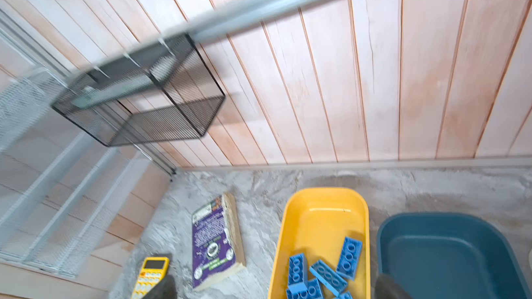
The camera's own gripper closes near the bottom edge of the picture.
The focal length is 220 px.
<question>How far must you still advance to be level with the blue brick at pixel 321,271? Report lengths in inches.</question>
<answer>The remaining forward travel before the fingers are even with the blue brick at pixel 321,271 is 8.4 in.</answer>
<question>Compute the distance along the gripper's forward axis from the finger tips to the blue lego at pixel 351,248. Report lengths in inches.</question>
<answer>Measured along the approach axis, the fingertips are short of the blue lego at pixel 351,248 by 9.3 in.</answer>
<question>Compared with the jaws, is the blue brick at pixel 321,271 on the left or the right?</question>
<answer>To center on the blue brick at pixel 321,271, the arm must translate right.</answer>
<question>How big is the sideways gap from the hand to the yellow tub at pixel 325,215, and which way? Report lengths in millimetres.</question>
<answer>For the fingers to line up with the yellow tub at pixel 325,215, the hand should shift 118 mm to the right.</answer>
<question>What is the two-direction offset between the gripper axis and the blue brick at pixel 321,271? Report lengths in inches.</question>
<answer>The sideways and vertical offset from the gripper's axis to the blue brick at pixel 321,271 is 3.5 in to the right and 10.4 in down.</answer>
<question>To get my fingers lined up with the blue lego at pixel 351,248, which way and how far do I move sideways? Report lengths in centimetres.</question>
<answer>Lining my fingers up with the blue lego at pixel 351,248 takes a sideways move of 14.9 cm to the right.</answer>
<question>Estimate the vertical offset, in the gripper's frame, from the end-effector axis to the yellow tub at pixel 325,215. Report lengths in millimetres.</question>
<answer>The up/down offset of the yellow tub at pixel 325,215 from the tool axis, in gripper coordinates, is 230 mm down.</answer>
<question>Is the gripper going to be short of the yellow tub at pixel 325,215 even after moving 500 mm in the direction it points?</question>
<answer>no</answer>
